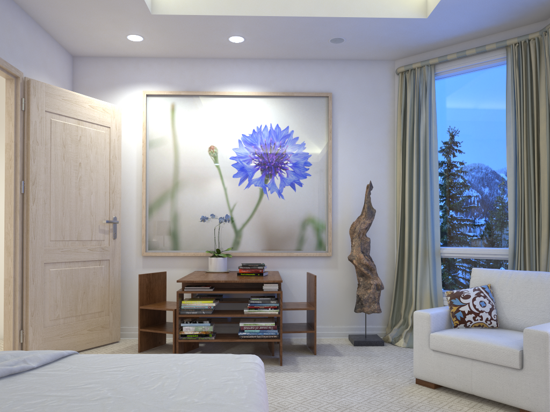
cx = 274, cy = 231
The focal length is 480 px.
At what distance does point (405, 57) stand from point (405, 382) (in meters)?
2.81

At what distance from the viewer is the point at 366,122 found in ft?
14.0

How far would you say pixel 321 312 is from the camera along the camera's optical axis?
4.25 metres

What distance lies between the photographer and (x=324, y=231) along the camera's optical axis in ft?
14.0

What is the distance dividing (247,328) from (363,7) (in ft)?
8.05

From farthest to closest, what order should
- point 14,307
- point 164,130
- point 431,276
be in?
point 164,130 > point 431,276 > point 14,307

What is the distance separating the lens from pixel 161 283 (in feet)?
13.0

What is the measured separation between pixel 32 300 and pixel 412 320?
9.72 ft

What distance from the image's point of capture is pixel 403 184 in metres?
4.22

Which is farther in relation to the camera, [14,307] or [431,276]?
[431,276]

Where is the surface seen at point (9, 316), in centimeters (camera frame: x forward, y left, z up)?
(326, 182, -59)

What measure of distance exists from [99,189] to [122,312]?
3.66ft

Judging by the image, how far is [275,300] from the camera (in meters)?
3.37

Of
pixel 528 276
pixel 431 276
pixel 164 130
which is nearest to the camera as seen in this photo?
pixel 528 276

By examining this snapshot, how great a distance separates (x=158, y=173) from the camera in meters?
4.22

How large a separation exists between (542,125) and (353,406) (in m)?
2.42

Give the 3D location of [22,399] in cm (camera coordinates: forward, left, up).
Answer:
(112, 59, -40)

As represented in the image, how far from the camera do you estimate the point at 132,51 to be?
4.09m

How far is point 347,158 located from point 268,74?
1032mm

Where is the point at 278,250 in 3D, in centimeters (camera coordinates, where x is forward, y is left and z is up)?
(424, -3, -17)

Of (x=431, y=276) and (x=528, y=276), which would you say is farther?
(x=431, y=276)

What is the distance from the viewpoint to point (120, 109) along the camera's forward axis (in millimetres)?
4068

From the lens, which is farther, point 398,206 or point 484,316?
point 398,206
